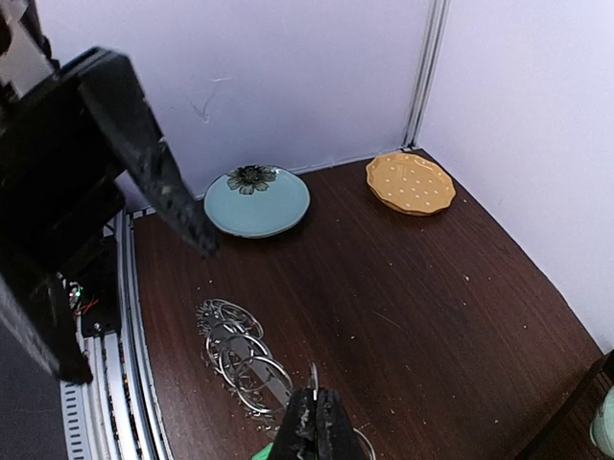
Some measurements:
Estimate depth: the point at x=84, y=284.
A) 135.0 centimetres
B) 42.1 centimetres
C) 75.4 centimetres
B
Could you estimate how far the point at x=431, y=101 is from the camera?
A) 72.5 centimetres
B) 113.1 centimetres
A
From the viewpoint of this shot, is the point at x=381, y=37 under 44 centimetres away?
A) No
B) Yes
A
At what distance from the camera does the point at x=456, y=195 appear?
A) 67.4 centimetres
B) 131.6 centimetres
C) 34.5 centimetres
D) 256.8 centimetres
A
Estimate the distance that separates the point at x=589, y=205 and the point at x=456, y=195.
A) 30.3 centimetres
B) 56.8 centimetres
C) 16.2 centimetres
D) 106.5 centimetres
A
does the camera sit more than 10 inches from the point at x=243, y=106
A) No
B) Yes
B
